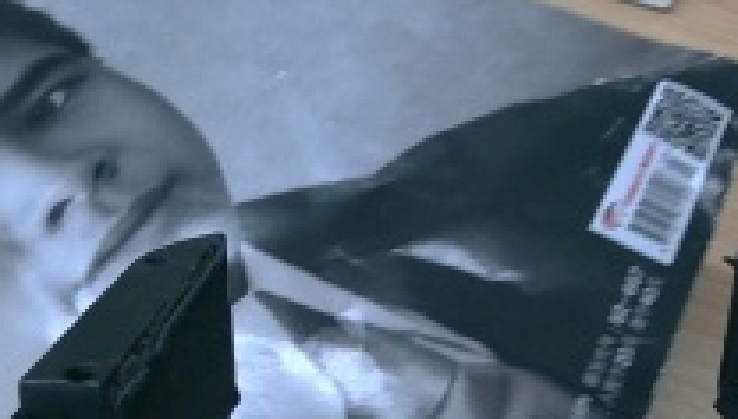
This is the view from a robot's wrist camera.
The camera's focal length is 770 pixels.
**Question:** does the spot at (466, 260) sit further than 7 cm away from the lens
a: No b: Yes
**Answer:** b

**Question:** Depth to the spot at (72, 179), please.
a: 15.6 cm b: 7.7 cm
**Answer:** a

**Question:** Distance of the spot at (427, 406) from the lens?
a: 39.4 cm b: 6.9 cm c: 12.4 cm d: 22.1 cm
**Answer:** c

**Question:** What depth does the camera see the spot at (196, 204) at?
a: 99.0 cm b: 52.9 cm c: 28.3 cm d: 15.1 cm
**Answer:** d

